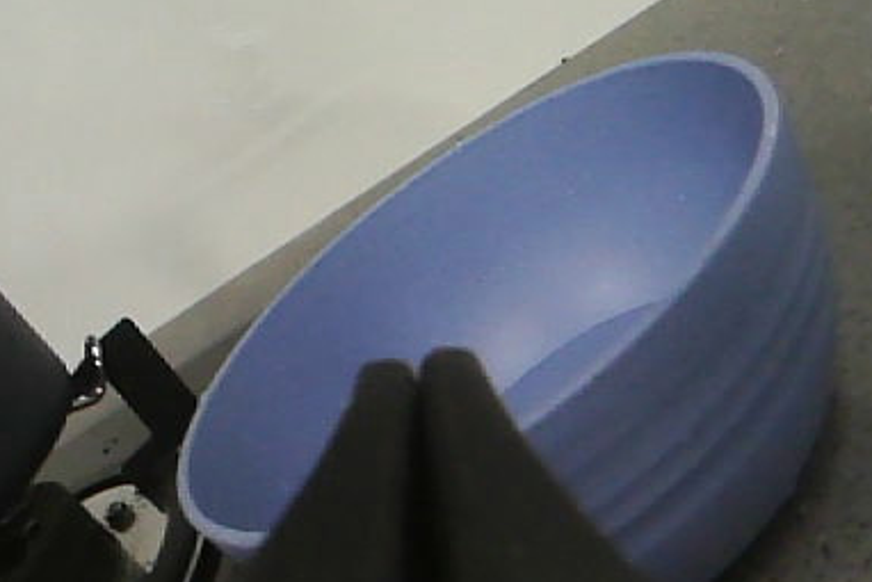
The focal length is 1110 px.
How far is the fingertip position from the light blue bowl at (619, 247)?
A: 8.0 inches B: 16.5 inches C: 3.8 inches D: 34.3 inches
A
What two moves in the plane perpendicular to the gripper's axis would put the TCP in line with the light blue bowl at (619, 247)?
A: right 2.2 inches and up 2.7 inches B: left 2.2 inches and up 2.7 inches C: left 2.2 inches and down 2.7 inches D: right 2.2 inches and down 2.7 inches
D
